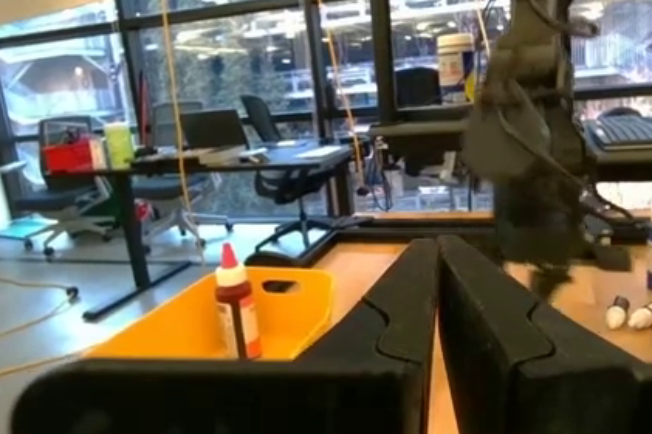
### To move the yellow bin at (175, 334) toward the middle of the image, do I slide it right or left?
right

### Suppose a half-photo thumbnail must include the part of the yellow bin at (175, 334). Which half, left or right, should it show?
left

